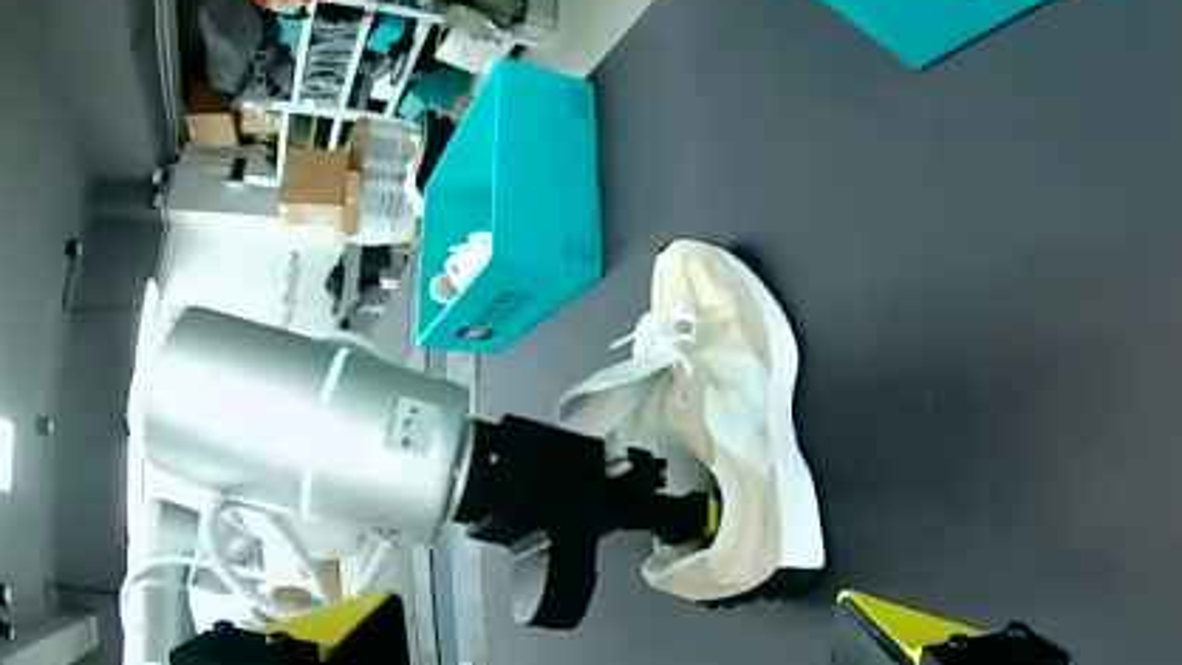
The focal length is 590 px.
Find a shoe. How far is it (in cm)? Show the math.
Position in the image: (699, 397)
Endpoints: (645, 316), (780, 568)
Span in pixels = √((780 − 645)² + (568 − 316)²) = 286 px
True span ≈ 20.5 cm
Distance = focal length × true span / span in pixels = 590 × 20.5 / 286 = 42.3 cm
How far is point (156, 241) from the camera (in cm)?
380.8
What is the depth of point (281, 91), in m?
3.22
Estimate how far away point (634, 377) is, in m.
0.39
